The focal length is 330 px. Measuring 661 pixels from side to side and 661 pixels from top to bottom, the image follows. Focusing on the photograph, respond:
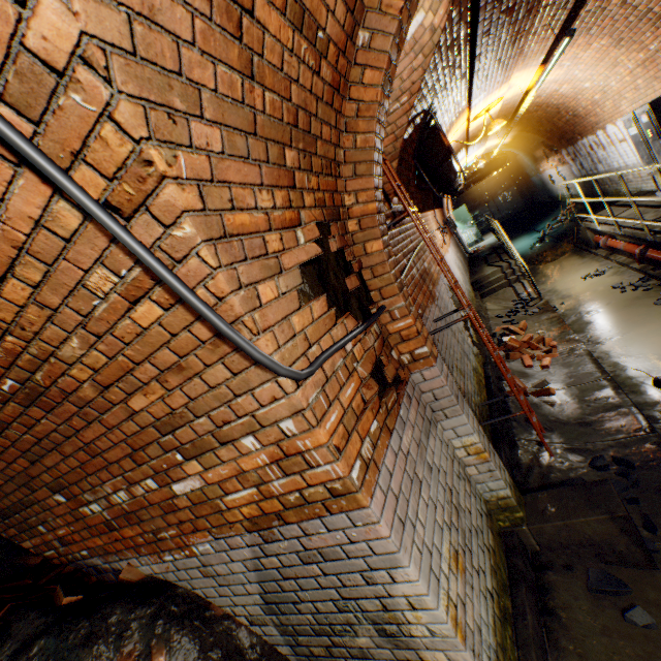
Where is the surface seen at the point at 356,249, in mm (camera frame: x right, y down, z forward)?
(196, -603, 2457)

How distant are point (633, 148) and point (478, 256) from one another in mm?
6126

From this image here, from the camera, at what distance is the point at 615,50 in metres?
5.70

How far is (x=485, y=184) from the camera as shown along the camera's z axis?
2198cm

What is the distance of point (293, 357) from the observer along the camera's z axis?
4.71ft

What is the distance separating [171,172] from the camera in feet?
3.16

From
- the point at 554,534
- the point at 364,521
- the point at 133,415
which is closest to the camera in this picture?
the point at 364,521

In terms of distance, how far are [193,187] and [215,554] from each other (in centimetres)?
219

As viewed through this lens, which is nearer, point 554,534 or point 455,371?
point 554,534

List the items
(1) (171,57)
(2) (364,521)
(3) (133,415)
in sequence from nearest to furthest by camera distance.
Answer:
1. (1) (171,57)
2. (2) (364,521)
3. (3) (133,415)

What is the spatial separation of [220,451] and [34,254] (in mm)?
1133

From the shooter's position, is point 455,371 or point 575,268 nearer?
point 455,371

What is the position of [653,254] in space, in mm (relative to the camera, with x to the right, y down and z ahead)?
(6039, -1420, 6184)

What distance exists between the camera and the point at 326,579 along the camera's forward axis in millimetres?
1814

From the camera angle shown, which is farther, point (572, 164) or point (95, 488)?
point (572, 164)

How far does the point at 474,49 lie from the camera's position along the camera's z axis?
13.7 feet

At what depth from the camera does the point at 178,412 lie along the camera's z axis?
1635mm

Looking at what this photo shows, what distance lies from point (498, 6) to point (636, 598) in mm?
5434

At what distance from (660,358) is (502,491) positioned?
3663 millimetres

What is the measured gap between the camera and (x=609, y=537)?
2.48 meters

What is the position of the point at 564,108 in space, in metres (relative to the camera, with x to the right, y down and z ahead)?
(6.42, -6.08, 9.07)

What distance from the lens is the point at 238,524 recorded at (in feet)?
6.25

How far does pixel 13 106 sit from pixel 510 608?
137 inches
